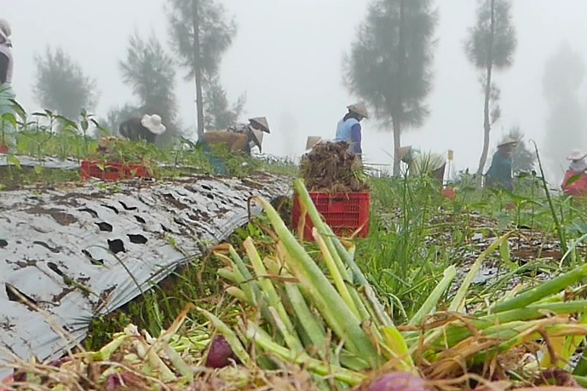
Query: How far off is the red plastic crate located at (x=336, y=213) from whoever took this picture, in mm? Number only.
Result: 4886
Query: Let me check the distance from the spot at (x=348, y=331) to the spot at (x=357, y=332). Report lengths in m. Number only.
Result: 0.020
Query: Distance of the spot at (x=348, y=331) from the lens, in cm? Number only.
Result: 182.4
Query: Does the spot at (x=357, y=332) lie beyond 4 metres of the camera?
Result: No.
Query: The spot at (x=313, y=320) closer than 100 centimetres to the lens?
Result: No.
